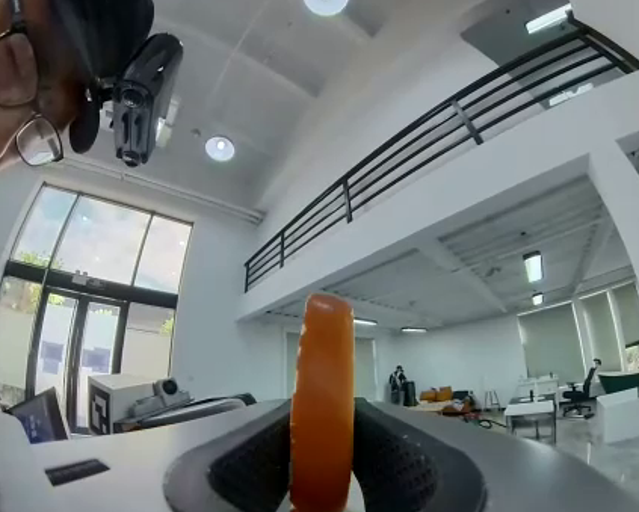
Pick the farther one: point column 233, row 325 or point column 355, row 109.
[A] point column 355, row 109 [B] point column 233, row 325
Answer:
[B] point column 233, row 325
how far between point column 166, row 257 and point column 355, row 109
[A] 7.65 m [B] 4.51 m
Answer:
[B] 4.51 m
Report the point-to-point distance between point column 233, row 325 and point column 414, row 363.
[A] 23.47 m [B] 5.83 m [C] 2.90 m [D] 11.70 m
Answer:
[B] 5.83 m
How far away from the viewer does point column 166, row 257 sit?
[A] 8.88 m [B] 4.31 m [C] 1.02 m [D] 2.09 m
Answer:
[B] 4.31 m
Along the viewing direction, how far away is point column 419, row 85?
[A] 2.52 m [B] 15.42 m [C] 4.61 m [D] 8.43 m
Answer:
[A] 2.52 m
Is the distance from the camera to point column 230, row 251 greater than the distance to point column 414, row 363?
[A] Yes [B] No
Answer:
[B] No
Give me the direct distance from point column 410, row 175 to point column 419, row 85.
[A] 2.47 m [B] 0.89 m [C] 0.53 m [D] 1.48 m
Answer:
[D] 1.48 m
